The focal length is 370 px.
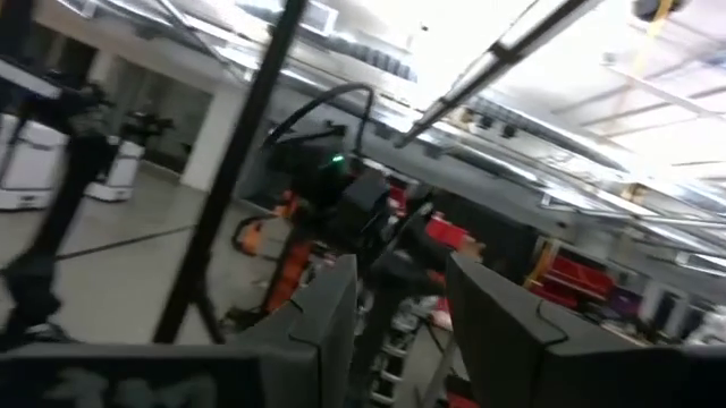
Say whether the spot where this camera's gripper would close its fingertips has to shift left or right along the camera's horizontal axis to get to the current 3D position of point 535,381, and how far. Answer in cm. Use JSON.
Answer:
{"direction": "right", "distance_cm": 1.8}

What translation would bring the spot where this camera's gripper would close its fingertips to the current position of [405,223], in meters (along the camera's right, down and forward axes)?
(0.034, 0.001, 0.287)

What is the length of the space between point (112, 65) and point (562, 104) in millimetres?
5469

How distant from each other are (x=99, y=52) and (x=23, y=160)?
2431 millimetres

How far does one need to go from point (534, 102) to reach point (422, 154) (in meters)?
1.61

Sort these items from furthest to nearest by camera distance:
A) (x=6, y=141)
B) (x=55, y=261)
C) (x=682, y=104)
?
(x=682, y=104), (x=6, y=141), (x=55, y=261)

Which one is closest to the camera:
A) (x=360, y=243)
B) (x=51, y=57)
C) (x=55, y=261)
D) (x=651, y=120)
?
(x=360, y=243)

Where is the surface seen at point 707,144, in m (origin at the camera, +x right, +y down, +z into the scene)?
(3.412, -0.614, 3.623)

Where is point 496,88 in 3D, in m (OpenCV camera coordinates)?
(1.498, -1.331, 4.155)

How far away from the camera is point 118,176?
4.16 meters

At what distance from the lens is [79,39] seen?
450.7 centimetres

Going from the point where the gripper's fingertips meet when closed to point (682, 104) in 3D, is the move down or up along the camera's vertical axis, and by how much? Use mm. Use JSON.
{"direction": "up", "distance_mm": 872}

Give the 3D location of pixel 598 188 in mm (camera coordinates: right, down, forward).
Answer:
(3176, -236, 4949)

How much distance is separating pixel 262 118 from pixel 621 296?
4.89 m

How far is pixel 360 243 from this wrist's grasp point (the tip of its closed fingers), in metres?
0.27

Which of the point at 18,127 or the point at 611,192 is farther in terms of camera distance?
the point at 611,192

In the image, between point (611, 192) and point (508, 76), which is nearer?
point (508, 76)

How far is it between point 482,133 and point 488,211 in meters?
1.10

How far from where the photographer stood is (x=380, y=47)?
390.0 cm

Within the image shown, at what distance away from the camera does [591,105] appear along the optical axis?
148.36 inches

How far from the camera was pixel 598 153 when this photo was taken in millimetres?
4198

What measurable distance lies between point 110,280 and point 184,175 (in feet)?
9.24

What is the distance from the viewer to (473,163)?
17.347ft

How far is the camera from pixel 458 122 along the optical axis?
16.700ft

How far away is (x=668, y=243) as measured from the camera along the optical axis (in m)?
4.71

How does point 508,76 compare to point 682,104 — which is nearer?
point 682,104

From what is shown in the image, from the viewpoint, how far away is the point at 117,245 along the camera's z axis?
317.8 centimetres
